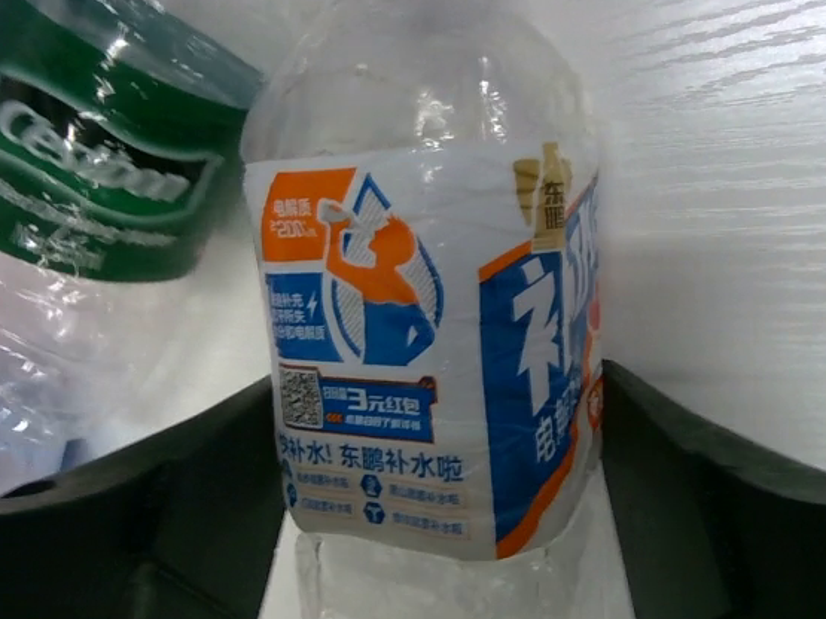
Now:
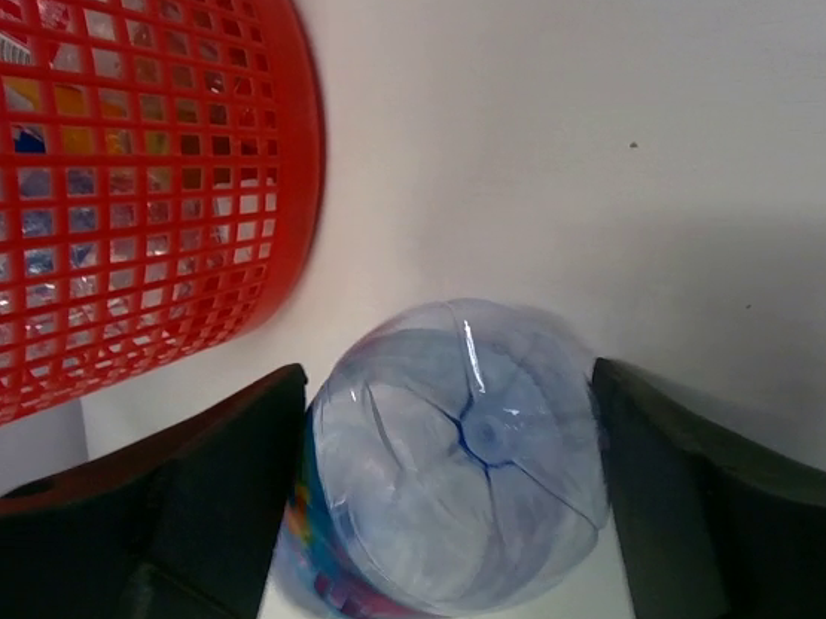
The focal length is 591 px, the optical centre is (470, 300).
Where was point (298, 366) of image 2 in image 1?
on the gripper
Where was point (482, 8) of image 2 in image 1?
out of view
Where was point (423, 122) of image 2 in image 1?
out of view
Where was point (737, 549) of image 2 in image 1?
on the gripper
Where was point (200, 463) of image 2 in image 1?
on the gripper
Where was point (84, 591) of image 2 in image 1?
on the gripper
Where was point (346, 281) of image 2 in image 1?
out of view
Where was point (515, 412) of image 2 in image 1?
out of view
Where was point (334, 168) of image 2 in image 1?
out of view
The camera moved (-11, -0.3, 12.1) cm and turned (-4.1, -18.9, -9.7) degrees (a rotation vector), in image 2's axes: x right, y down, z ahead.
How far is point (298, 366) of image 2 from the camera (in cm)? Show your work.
In image 1: it moves with the camera, so can't triangulate
Depth ≈ 14.6 cm
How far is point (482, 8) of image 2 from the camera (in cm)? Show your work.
In image 1: out of view, so can't triangulate
Depth ≈ 15.8 cm
